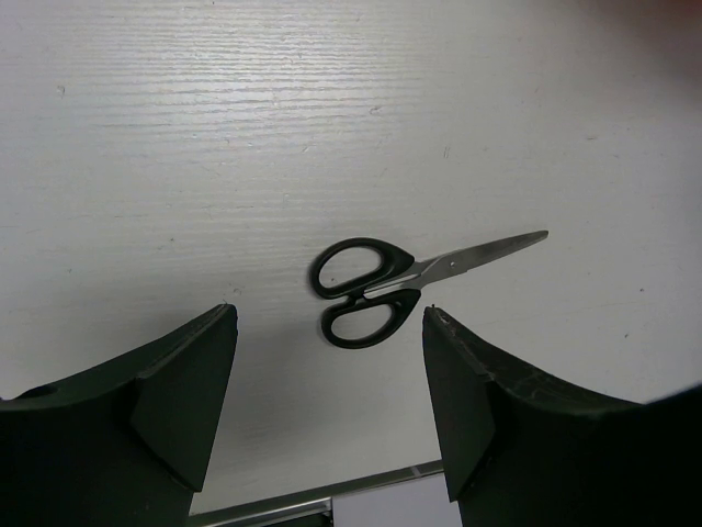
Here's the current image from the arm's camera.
The spot at pixel (659, 226) and the spot at pixel (280, 48) differ in depth, and the closer of them is the spot at pixel (280, 48).
The spot at pixel (353, 45) has a depth from the camera of 225 millimetres.
The spot at pixel (123, 301) is at a depth of 219 millimetres.
Measured from the camera, the spot at pixel (201, 361) is 114 millimetres away.
